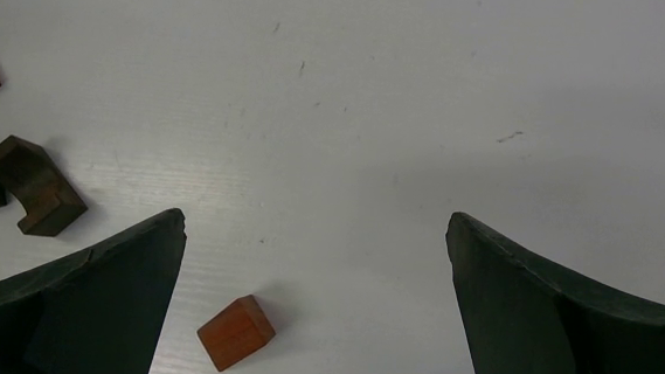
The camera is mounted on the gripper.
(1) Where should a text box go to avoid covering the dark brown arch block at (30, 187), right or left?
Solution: right
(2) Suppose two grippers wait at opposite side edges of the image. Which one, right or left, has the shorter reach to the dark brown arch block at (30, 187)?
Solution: left
